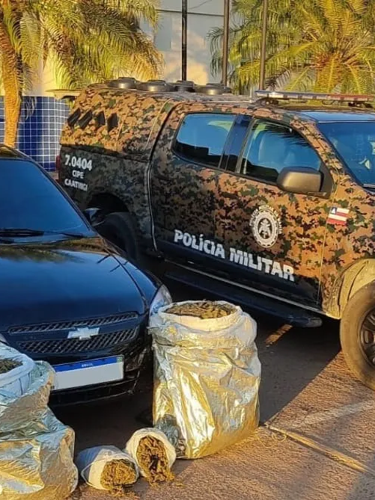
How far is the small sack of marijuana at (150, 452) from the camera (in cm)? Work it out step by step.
Opposite edges: (150, 427), (150, 483)
True size ≈ 28.2 cm
Size in pixels = 483 - 427 = 56 px
Focal length ≈ 780 px
Depth = focal length × true size / size in pixels = 780 × 28.2 / 56 = 392.8 cm
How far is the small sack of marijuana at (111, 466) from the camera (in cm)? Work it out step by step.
Opposite edges: (77, 469), (138, 469)
True size ≈ 29.5 cm
Size in pixels = 138 - 77 = 61 px
Depth = focal length × true size / size in pixels = 780 × 29.5 / 61 = 377.2 cm
